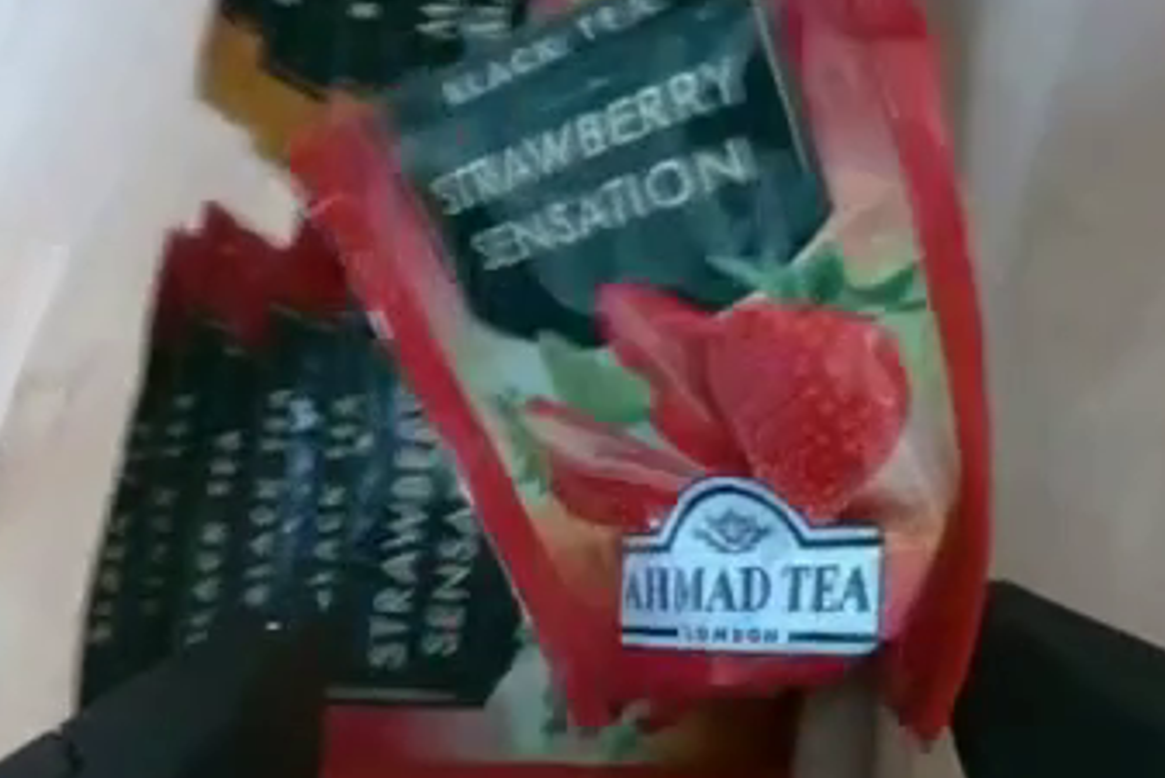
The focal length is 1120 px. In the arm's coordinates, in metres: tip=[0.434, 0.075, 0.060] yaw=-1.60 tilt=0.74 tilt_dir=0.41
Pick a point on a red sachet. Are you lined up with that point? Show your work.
Red sachet: at (686, 337)
Where the gripper would land if lowered straight down: (624, 612)
Gap right in the picture ≈ 0.010 m
Gap up in the picture ≈ 0.021 m
Picture right, in the arm's axes = (cos(yaw), sin(yaw)) = (cos(-1.60), sin(-1.60)) = (-0.029, -1.000)
Picture up, in the arm's axes = (-sin(yaw), cos(yaw)) = (1.000, -0.029)
Move = gap right × picture right + gap up × picture up = 0.010 × (-0.029, -1.000) + 0.021 × (1.000, -0.029) = (0.021, -0.011) m
New position = tip + move = (0.434, 0.075) + (0.021, -0.011) = (0.455, 0.064) m
Length of the move = √(0.021² + (-0.011)²) = 0.024 m
Lined up (within 0.02 m)? 0.024 ≥ 0.02, so no
